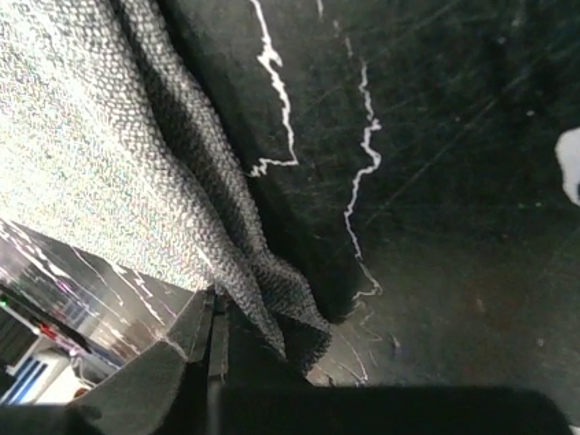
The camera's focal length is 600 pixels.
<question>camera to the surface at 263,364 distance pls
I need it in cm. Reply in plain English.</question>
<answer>I'd say 9.3 cm.</answer>
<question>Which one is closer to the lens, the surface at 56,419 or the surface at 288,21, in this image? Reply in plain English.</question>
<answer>The closer one is the surface at 56,419.</answer>
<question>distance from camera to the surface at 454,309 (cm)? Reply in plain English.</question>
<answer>9.2 cm, roughly.</answer>
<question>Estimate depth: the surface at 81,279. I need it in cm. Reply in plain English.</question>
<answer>Around 27.3 cm.</answer>
